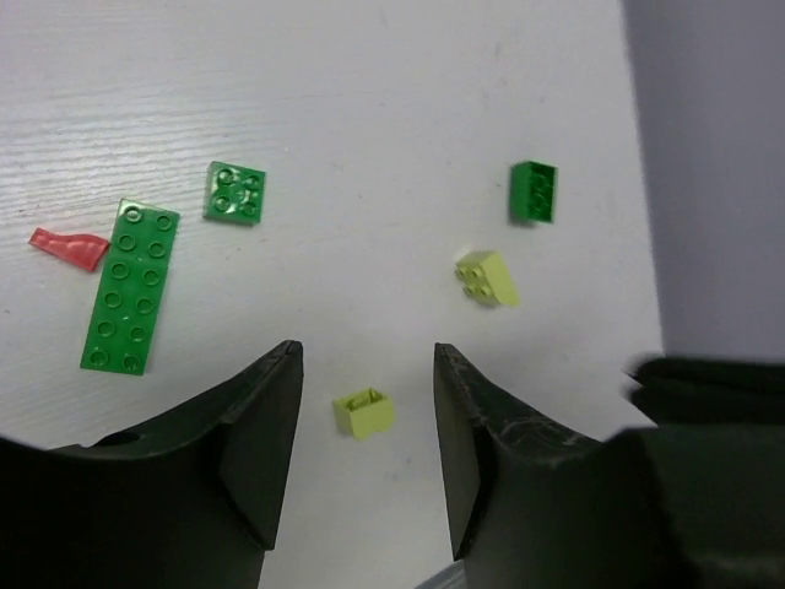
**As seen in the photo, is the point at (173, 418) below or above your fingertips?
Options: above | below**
below

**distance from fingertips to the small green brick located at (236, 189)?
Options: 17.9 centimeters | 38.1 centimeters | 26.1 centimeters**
17.9 centimeters

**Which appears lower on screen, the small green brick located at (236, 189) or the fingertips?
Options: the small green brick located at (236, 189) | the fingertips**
the fingertips

